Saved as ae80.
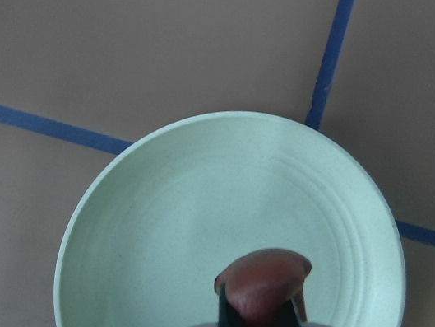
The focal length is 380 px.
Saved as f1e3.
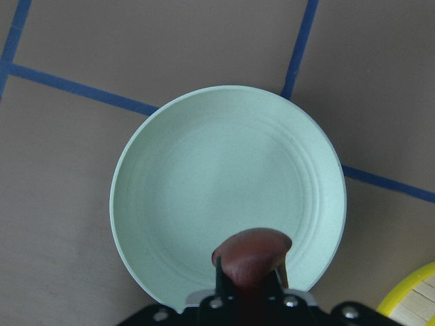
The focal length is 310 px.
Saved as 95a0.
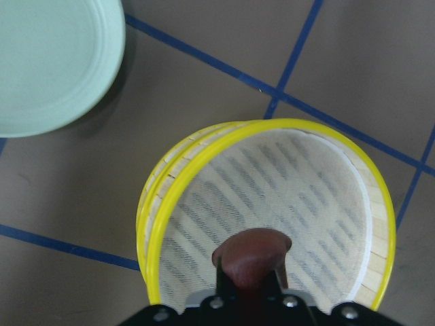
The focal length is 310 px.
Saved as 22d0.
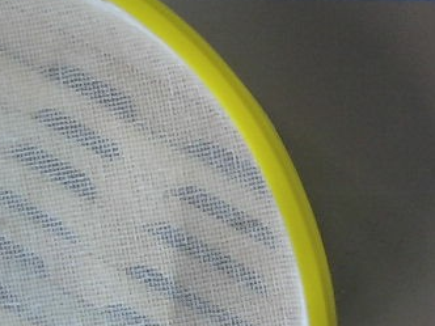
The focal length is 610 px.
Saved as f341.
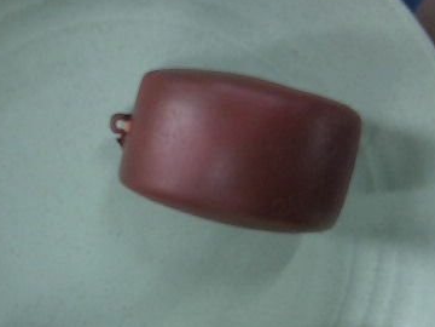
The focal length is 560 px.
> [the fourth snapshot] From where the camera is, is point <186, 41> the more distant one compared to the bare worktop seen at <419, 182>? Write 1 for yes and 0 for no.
0
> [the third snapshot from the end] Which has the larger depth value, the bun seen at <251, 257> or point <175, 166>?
point <175, 166>
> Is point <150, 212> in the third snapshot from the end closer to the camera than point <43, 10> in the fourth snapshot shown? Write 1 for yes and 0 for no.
0
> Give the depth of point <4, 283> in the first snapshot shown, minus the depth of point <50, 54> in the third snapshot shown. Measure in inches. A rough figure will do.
-3 inches
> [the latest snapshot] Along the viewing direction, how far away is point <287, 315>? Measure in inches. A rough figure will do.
7 inches
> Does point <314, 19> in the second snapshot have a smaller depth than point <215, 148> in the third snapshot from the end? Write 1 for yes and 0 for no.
0
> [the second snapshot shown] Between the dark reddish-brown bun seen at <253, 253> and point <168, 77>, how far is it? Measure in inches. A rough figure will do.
8 inches
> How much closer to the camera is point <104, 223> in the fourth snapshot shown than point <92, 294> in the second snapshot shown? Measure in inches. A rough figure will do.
4 inches
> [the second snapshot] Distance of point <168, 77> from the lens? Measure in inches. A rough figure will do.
11 inches
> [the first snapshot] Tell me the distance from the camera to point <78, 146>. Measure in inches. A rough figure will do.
9 inches
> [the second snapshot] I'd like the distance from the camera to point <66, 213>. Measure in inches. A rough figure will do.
11 inches
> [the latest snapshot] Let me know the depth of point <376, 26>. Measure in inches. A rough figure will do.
6 inches
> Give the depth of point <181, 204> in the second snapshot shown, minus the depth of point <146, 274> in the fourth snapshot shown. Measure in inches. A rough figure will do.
4 inches
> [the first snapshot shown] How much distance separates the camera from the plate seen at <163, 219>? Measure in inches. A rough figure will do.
9 inches
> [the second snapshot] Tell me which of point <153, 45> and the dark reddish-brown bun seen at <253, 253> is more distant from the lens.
point <153, 45>
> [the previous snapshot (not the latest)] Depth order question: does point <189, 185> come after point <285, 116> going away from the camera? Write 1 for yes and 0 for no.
0
